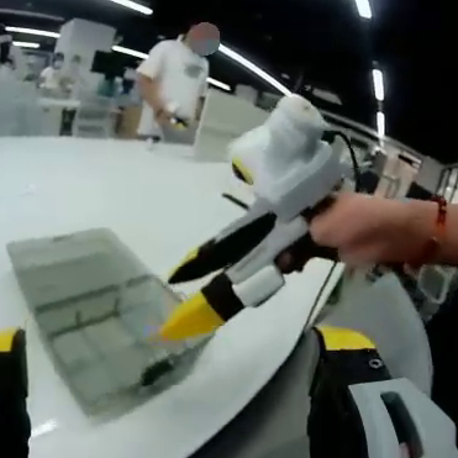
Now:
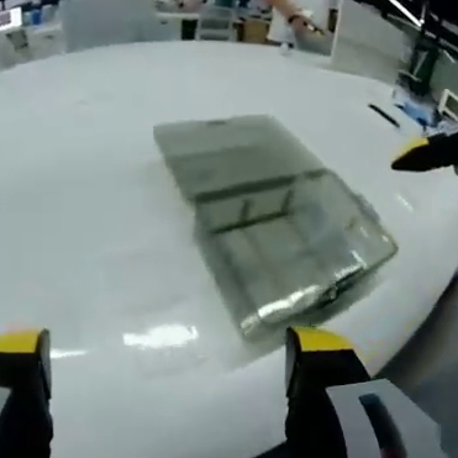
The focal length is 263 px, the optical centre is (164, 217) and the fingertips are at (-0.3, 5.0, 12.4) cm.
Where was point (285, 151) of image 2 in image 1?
[115, 261]
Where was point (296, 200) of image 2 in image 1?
[124, 302]
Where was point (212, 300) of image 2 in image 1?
[57, 386]
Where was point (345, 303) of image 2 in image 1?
[175, 379]
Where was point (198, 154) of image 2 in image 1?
[43, 266]
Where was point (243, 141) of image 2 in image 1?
[81, 254]
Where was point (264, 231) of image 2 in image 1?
[97, 330]
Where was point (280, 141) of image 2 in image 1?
[112, 252]
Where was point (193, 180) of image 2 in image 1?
[36, 293]
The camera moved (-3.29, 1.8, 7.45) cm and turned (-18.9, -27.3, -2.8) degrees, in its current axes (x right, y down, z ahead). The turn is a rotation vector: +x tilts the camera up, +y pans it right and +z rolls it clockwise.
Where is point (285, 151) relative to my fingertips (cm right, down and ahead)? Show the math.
Match in image 1: (115, 261)
Lens distortion: too large to triangulate
Depth ≈ 28.4 cm
Right of the camera ≈ 14.5 cm
Down from the camera ≈ -8.0 cm
From the fingertips = (right, down, depth) − fingertips = (14.5, -8.0, 28.4) − (-0.3, 5.0, 12.4) = (14.8, -13.0, 16.0) cm
If I closed now, would that point be between the fingertips? no
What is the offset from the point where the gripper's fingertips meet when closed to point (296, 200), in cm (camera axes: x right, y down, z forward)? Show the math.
Match in image 1: (124, 302)
Lens distortion: too large to triangulate
Depth ≈ 25.1 cm
Right of the camera ≈ 13.9 cm
Down from the camera ≈ -1.8 cm
From the fingertips = (right, down, depth) − fingertips = (13.9, -1.8, 25.1) − (-0.3, 5.0, 12.4) = (14.2, -6.8, 12.7) cm
If I closed now, would that point be between the fingertips? no
